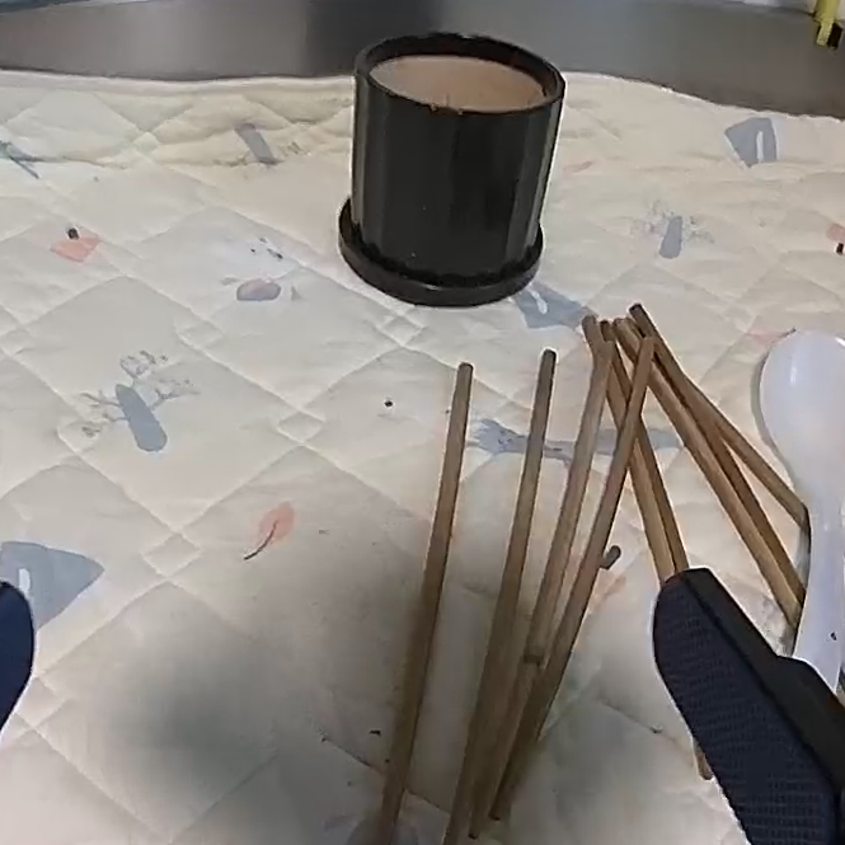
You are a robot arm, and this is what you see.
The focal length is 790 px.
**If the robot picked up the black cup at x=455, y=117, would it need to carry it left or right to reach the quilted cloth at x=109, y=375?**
Left.

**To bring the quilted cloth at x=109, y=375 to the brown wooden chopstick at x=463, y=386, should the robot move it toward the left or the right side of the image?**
Right.

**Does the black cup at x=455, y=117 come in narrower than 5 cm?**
No.

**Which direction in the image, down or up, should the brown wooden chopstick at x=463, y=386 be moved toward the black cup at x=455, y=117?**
Up.

